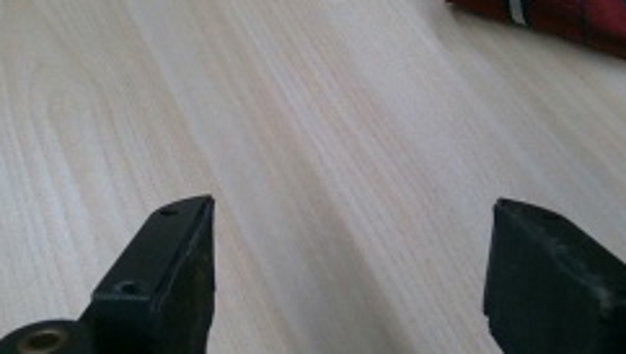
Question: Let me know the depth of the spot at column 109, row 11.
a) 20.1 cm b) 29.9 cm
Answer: a

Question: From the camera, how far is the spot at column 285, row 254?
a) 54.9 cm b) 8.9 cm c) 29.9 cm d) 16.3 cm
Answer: d

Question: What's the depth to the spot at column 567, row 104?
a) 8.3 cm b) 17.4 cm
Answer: b

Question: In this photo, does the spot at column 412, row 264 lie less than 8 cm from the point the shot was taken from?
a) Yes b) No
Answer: b

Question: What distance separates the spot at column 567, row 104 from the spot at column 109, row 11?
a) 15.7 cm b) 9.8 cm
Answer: a

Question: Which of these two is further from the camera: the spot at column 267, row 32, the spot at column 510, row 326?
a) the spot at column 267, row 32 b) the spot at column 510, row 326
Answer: a

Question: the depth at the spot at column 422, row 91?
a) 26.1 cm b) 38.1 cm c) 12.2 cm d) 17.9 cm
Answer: d

